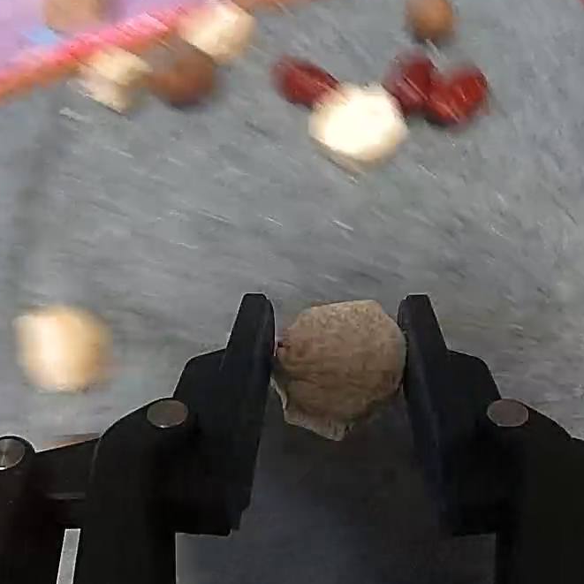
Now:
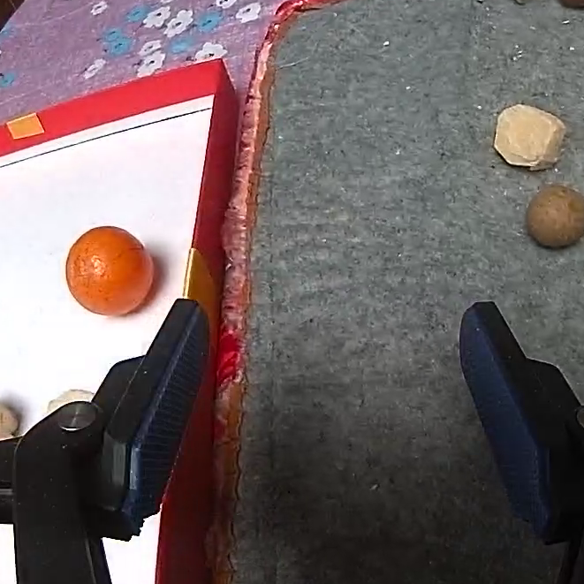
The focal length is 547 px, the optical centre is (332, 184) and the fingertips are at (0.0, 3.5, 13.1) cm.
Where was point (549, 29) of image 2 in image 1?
[144, 149]
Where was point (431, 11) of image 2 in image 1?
[12, 144]
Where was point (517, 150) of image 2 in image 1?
[40, 373]
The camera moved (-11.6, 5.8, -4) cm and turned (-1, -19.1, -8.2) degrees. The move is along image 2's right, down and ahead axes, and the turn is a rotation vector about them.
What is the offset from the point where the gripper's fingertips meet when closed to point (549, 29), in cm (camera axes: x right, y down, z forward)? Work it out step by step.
Same point in image 1: (144, 149)
Lens distortion: too large to triangulate
Estimated depth ≈ 26.3 cm
Right of the camera ≈ 11.4 cm
Down from the camera ≈ -8.1 cm
Offset = (right, down, depth) - fingertips = (11.4, -8.1, 26.3) - (0.0, 3.5, 13.1) = (11.4, -11.6, 13.2) cm
Would closing now pinch that exact spot? no
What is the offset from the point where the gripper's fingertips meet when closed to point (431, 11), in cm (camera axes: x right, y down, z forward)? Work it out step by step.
Same point in image 1: (12, 144)
Lens distortion: too large to triangulate
Estimated depth ≈ 28.8 cm
Right of the camera ≈ 5.5 cm
Down from the camera ≈ -9.6 cm
Offset = (right, down, depth) - fingertips = (5.5, -9.6, 28.8) - (0.0, 3.5, 13.1) = (5.5, -13.1, 15.7) cm
Would closing now pinch that exact spot? no
